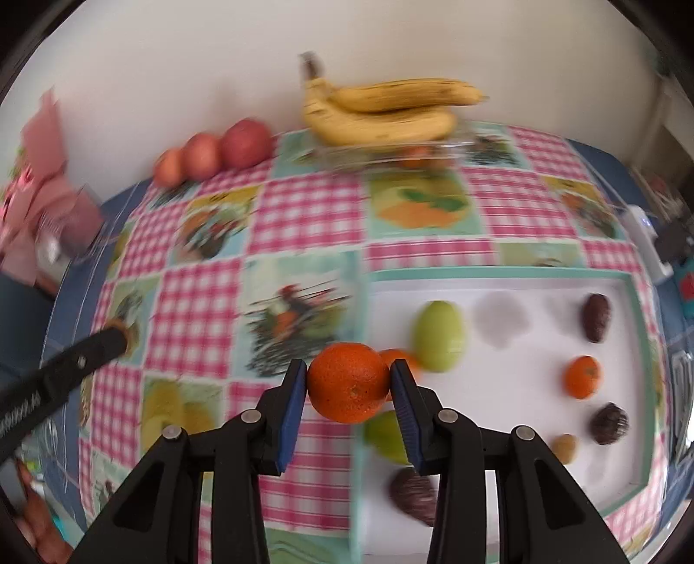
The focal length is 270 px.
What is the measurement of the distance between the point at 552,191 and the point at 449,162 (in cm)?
14.8

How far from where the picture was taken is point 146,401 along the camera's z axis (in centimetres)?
20.9

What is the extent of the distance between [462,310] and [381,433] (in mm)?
117

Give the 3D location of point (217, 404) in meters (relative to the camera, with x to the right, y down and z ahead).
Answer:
(-0.113, 0.094, 0.201)

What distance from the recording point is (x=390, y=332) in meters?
0.205

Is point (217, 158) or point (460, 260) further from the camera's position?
point (217, 158)

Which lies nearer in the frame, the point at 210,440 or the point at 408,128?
the point at 210,440

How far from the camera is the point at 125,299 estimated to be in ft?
0.890

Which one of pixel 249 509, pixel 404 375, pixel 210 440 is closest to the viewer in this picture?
pixel 249 509

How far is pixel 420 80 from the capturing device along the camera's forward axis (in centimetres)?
21.3

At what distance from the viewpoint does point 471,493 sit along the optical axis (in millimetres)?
44

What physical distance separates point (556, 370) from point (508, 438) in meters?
0.160

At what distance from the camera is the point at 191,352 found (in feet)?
0.742

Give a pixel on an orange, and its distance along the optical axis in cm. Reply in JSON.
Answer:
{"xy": [349, 382], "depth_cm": 10.8}

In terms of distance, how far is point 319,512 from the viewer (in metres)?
0.154

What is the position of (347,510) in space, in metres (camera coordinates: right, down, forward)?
(0.001, 0.159, 0.153)

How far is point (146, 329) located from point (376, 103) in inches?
14.36

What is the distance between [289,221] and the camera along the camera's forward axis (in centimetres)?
26.6

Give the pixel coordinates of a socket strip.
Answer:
[649,239]
